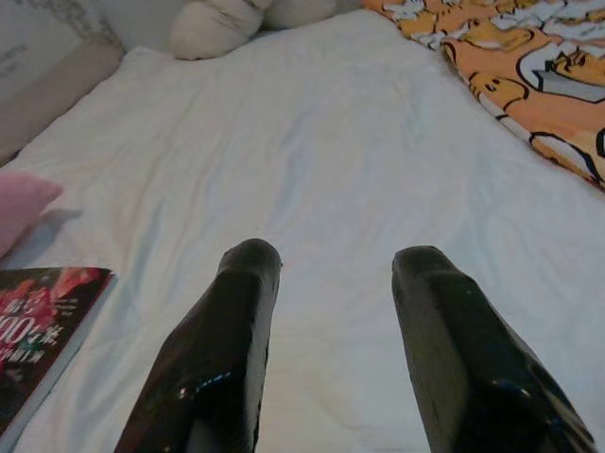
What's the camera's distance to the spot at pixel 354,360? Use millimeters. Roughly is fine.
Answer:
270
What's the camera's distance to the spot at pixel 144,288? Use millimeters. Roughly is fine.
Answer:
360
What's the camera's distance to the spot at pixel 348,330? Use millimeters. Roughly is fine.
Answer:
288
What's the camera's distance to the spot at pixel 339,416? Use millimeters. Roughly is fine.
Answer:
246
